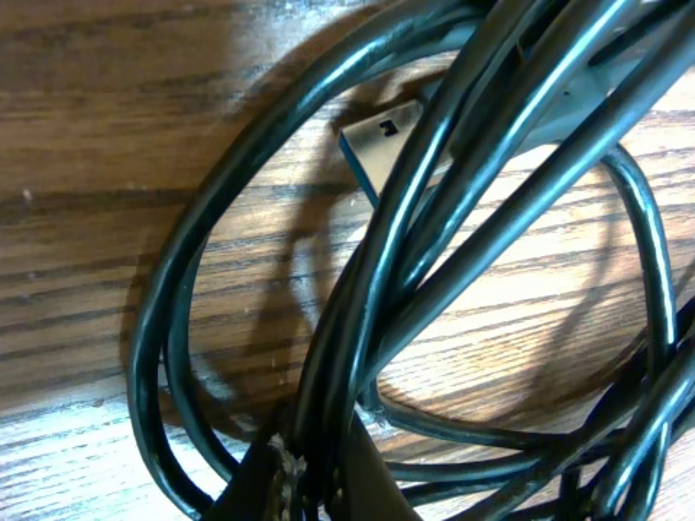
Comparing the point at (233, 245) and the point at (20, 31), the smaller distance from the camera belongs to the point at (20, 31).
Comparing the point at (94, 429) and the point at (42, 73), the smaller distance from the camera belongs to the point at (42, 73).
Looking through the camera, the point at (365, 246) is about 7.1 cm away.
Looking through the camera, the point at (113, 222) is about 6.4 cm away.
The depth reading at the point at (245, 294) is 7.8 cm.
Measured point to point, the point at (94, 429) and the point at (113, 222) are 4.0 cm apart.
